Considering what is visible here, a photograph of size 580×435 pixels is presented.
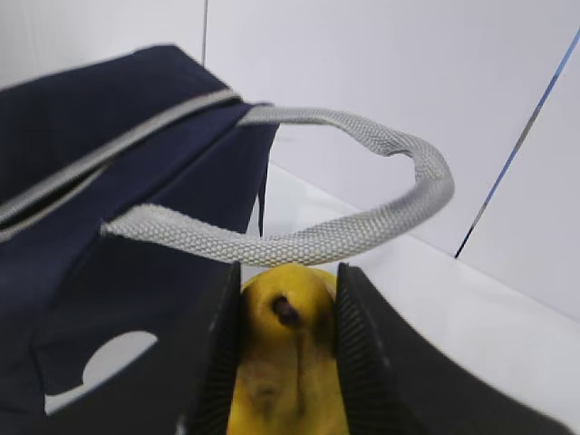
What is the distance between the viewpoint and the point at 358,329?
9.0 cm

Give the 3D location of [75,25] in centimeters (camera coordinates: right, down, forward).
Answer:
(-34.2, -27.7, 70.8)

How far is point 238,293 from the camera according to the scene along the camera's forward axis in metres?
0.11

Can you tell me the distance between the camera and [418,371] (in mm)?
72

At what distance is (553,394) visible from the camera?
1.316ft

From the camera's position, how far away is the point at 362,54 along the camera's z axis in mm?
477

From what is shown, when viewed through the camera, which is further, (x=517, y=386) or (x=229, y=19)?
(x=229, y=19)

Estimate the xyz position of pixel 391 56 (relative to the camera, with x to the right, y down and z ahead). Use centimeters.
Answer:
(10.3, -14.9, 46.0)

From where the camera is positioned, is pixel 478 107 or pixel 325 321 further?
pixel 478 107

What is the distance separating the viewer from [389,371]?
72 mm

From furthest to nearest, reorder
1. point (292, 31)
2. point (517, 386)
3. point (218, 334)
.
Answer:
1. point (292, 31)
2. point (517, 386)
3. point (218, 334)

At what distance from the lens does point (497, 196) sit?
1.533 feet

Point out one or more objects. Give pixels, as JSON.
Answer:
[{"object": "grey handle", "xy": [363, 218]}]

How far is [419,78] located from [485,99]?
0.221ft

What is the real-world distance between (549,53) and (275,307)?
39.0cm

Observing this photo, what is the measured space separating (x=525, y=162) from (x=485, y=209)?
0.07 metres

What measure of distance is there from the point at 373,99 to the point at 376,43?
0.06 metres

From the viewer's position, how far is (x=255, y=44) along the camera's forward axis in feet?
1.79
